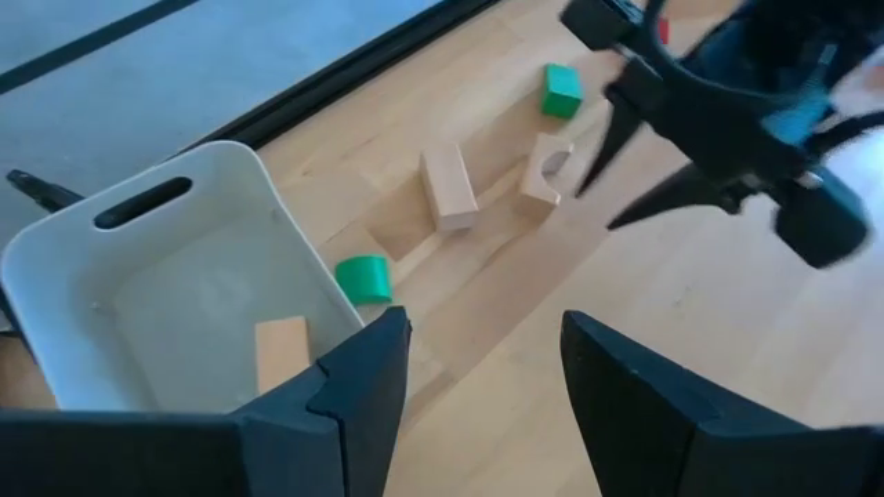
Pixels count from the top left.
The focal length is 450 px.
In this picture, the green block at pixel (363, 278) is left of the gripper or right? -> left
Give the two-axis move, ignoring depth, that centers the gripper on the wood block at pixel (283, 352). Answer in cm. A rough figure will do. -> left: 10 cm / down: 9 cm
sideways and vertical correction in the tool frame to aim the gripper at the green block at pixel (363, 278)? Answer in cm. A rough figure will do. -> left: 7 cm / down: 7 cm
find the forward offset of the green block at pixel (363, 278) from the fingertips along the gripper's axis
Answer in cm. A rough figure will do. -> about 19 cm
